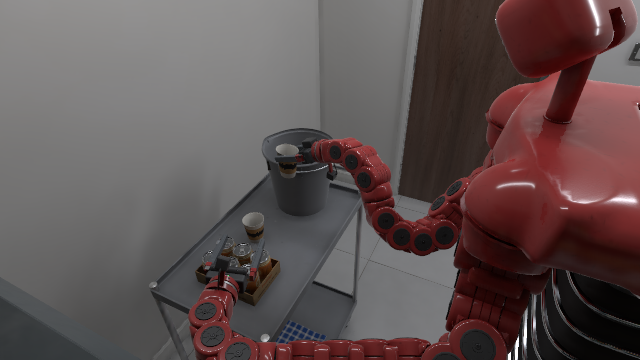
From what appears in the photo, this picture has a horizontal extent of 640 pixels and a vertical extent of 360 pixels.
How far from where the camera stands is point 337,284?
225.1cm

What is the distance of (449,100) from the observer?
2.366 metres

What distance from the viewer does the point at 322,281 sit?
227.2 cm

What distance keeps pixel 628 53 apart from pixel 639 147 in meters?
1.766

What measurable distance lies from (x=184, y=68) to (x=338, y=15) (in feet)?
4.074

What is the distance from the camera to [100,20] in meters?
1.175

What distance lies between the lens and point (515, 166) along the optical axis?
1.764ft

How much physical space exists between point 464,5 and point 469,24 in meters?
0.105

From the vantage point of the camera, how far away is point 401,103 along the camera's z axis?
2.503 m

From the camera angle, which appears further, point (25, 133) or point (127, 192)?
point (127, 192)

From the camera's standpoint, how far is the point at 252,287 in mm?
1130

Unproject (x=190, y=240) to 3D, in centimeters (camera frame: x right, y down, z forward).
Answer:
(-63.6, 29.7, 183.8)

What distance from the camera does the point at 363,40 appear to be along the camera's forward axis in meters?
2.404

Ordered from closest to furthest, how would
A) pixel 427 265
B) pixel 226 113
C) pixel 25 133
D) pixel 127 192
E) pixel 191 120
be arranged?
1. pixel 25 133
2. pixel 127 192
3. pixel 191 120
4. pixel 226 113
5. pixel 427 265

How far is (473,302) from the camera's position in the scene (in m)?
0.613

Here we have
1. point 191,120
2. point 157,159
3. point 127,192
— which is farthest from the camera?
point 191,120

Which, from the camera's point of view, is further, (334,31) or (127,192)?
(334,31)

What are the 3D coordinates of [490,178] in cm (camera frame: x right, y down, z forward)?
(24.7, -0.2, 54.3)

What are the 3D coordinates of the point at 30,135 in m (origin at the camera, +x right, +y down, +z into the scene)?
(-0.833, -0.128, 1.076)

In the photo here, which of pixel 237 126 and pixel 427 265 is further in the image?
pixel 427 265

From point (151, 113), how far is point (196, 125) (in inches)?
10.10

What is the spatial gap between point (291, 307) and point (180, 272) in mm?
414

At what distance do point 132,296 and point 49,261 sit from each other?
0.439m
